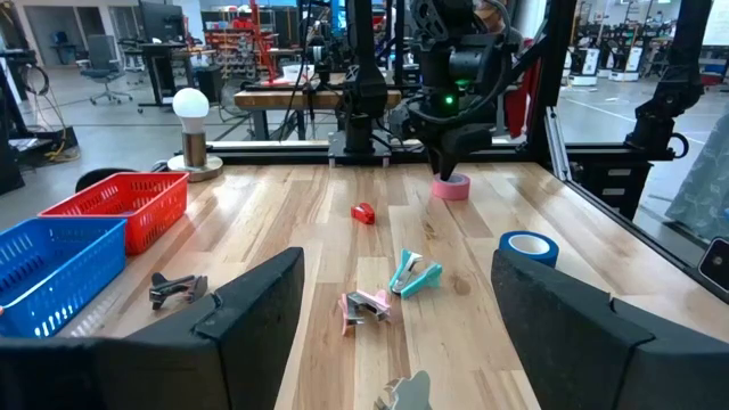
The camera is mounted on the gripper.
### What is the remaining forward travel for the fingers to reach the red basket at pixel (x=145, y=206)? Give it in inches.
12.7 inches

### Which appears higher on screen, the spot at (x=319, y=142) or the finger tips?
the spot at (x=319, y=142)

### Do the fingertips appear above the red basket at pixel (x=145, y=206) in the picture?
no

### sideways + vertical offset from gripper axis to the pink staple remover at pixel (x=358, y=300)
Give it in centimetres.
left by 1.9 centimetres / down by 14.4 centimetres

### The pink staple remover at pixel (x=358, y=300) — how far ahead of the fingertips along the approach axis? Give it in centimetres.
20.1 centimetres

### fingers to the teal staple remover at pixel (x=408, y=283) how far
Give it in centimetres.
28.3 centimetres

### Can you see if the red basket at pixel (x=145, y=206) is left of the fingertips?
yes

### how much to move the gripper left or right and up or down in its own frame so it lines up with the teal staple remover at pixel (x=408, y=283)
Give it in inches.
right by 1.3 inches / down by 5.8 inches

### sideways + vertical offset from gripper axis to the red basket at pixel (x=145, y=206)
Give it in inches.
left by 11.1 inches / down by 3.7 inches

